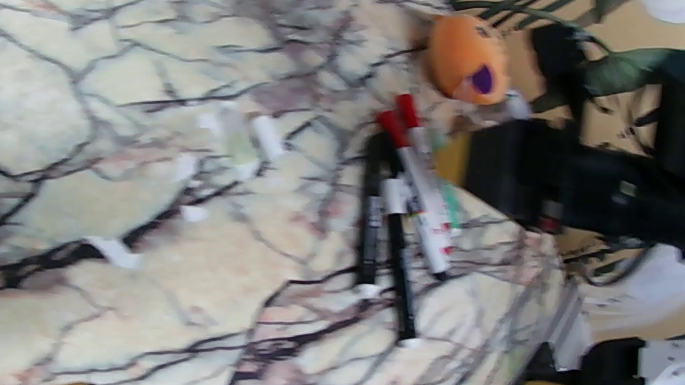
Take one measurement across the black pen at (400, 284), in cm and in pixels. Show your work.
Real span ≈ 14.2 cm
Edges: (392, 178), (406, 346)
Span in pixels = √((406 - 392)² + (346 - 178)²) = 169 px
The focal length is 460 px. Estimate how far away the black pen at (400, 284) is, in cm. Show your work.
Depth = focal length × real span / span in pixels = 460 × 14.2 / 169 = 38.7 cm
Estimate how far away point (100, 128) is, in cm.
25.2
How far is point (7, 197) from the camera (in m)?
0.202
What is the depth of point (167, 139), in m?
0.280
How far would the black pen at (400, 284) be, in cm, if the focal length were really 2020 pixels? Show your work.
Depth = focal length × real span / span in pixels = 2020 × 14.2 / 169 = 169.7 cm
